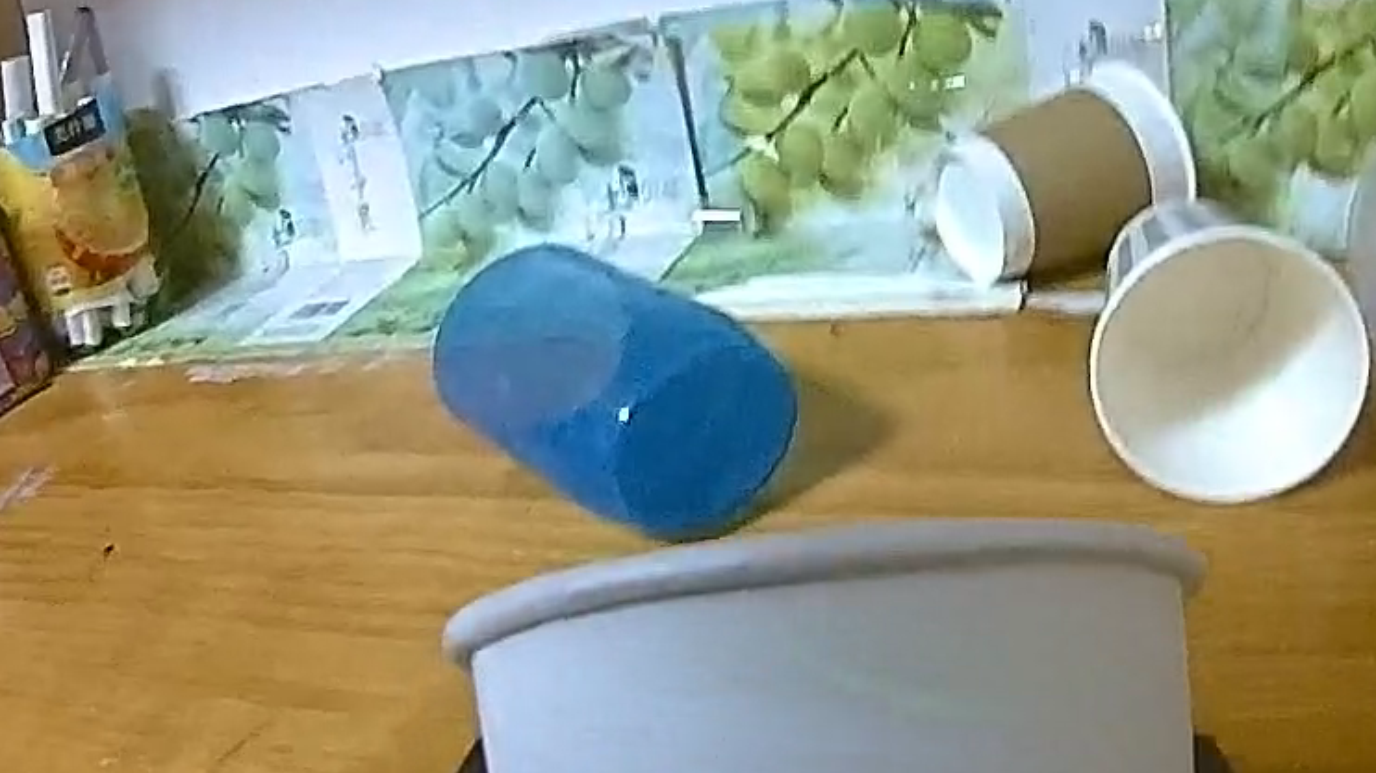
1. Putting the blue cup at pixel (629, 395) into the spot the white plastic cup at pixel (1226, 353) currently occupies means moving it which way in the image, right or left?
right
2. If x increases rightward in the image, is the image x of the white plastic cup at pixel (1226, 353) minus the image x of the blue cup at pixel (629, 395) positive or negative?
positive
